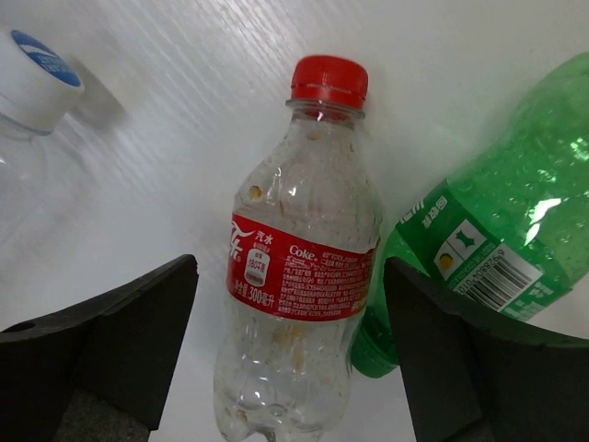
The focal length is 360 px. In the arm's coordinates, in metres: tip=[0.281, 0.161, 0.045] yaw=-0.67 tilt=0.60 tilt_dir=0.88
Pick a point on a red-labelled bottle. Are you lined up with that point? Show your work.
Red-labelled bottle: at (307, 212)
Spot straight below the gripper: (288, 264)
Gap right in the image ≈ 0.007 m
Gap up in the image ≈ 0.026 m
Image right, in the arm's axes = (cos(yaw), sin(yaw)) = (cos(-0.67), sin(-0.67)) = (0.784, -0.621)
Image up, in the arm's axes = (-sin(yaw), cos(yaw)) = (0.621, 0.784)
Move = gap right * image right + gap up * image up = 0.007 * (0.784, -0.621) + 0.026 * (0.621, 0.784) = (0.022, 0.016) m
Goal = tip + move = (0.281, 0.161) + (0.022, 0.016) = (0.303, 0.177) m
Length of the move = sqrt(0.022^2 + 0.016^2) = 0.027 m
Lined up (within 0.02 m)? 0.027 >= 0.02, so no
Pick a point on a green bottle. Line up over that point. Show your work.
Green bottle: at (500, 232)
Spot straight below the gripper: (288, 264)
Gap right in the image ≈ 0.073 m
Gap up in the image ≈ 0.020 m
Image right, in the arm's axes = (cos(yaw), sin(yaw)) = (cos(-0.67), sin(-0.67)) = (0.784, -0.621)
Image up, in the arm's axes = (-sin(yaw), cos(yaw)) = (0.621, 0.784)
Move = gap right * image right + gap up * image up = 0.073 * (0.784, -0.621) + 0.020 * (0.621, 0.784) = (0.070, -0.030) m
Goal = tip + move = (0.281, 0.161) + (0.070, -0.030) = (0.351, 0.131) m
Length of the move = sqrt(0.070^2 + (-0.030)^2) = 0.076 m
Lined up to begin with (within 0.02 m)? 0.076 >= 0.02, so no
